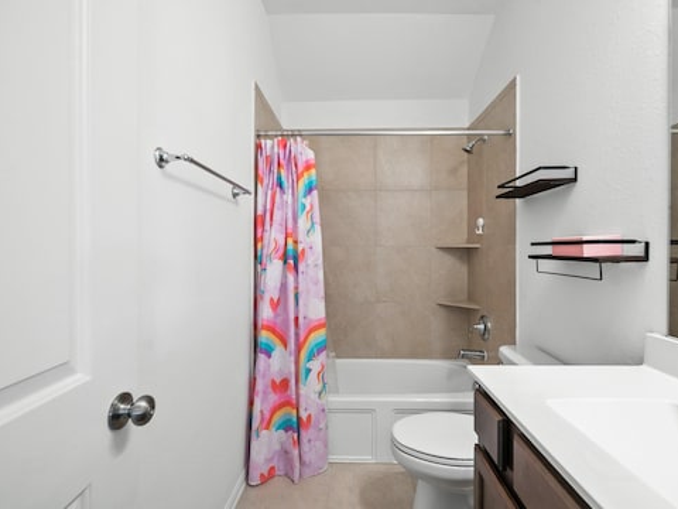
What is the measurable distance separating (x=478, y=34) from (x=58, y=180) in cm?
243

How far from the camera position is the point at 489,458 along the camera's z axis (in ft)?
2.82

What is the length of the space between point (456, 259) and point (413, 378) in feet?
2.97

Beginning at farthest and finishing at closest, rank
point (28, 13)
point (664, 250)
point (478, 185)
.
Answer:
1. point (478, 185)
2. point (664, 250)
3. point (28, 13)

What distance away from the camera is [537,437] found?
606 mm

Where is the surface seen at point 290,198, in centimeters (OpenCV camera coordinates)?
(-25, -29, 189)

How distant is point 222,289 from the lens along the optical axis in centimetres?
145

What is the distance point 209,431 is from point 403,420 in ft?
2.64

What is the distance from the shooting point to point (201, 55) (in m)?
1.25

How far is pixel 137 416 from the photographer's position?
1.97 ft

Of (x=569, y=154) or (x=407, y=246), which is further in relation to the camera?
(x=407, y=246)

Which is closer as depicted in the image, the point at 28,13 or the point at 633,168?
the point at 28,13

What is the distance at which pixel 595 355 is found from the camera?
1.16m

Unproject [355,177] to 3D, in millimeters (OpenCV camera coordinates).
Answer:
(123, -565, 2650)

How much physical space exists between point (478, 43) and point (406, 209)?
113 cm

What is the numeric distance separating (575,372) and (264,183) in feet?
5.03

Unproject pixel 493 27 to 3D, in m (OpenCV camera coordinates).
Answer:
(0.91, -1.33, 2.10)

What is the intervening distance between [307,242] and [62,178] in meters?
1.43

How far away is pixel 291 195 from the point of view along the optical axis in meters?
1.89

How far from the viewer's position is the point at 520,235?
5.61ft

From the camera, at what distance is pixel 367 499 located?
1.68 metres

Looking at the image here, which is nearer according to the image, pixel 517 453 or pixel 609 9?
pixel 517 453

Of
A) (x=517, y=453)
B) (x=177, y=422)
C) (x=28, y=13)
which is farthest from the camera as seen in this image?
(x=177, y=422)
